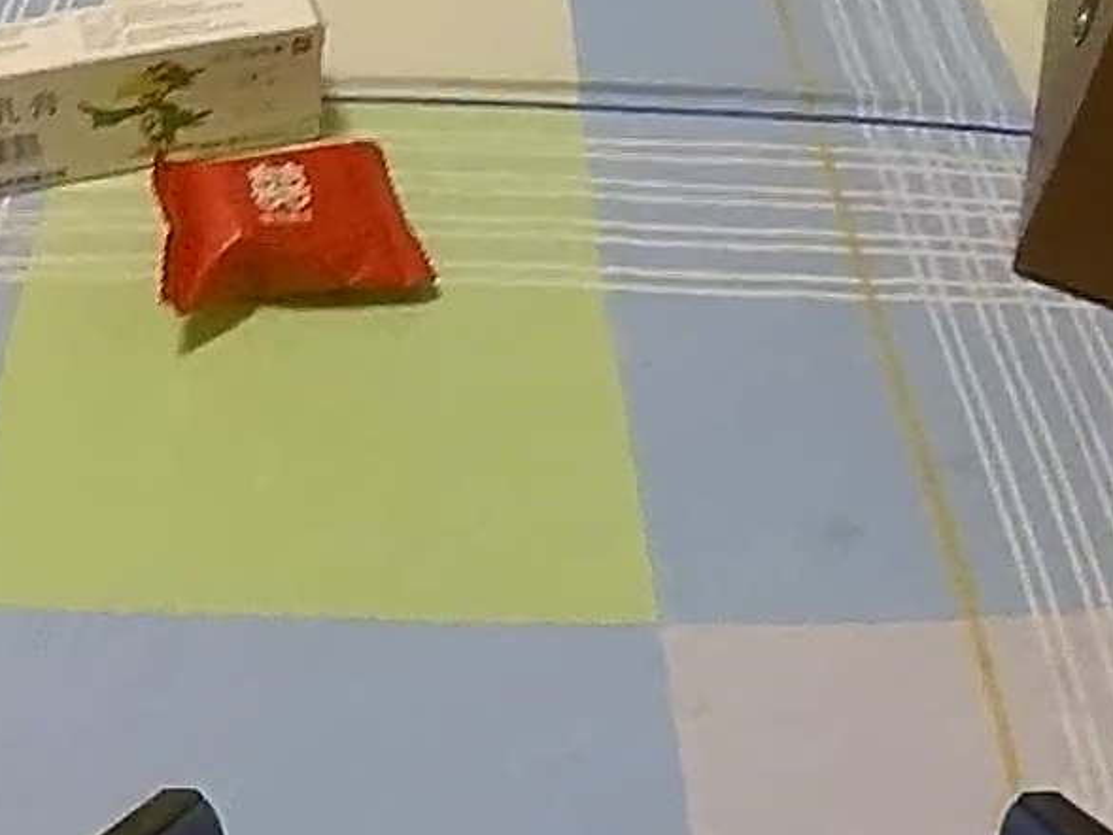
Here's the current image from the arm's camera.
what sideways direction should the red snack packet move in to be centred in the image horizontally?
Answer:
right
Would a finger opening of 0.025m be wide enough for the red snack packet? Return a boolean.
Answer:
false
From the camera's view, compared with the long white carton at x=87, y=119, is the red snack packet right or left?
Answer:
right
